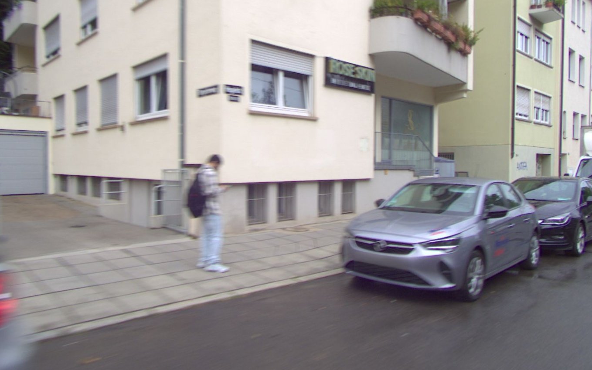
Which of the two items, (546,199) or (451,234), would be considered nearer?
(451,234)

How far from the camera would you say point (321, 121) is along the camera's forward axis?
1058 cm

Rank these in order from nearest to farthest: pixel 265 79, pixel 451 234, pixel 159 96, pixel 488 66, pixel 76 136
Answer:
1. pixel 451 234
2. pixel 265 79
3. pixel 159 96
4. pixel 76 136
5. pixel 488 66

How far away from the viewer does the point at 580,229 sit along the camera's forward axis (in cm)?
845

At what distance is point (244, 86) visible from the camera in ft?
28.8

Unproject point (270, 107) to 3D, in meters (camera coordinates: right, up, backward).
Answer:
(-0.57, 1.66, -9.54)

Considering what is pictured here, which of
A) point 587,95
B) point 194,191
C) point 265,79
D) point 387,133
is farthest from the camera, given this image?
point 587,95

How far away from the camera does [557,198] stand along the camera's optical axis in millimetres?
9032

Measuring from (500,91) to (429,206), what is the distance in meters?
14.7

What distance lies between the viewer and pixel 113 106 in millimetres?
12264

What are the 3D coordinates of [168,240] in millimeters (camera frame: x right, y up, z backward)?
(-2381, -1000, -7879)

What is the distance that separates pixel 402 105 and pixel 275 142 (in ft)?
25.1

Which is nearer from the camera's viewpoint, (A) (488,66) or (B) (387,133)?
(B) (387,133)

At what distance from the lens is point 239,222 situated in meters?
8.94

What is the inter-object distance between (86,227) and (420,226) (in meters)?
7.76

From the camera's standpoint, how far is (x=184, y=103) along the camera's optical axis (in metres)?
9.26

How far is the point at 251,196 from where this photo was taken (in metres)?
9.16

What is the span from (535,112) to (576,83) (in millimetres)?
6391

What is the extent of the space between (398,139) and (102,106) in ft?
32.6

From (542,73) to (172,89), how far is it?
19.3 m

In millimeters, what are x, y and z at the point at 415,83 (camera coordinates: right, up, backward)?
(4271, 3525, -16027)

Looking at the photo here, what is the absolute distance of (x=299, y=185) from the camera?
1026 centimetres

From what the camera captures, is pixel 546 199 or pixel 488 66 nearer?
pixel 546 199
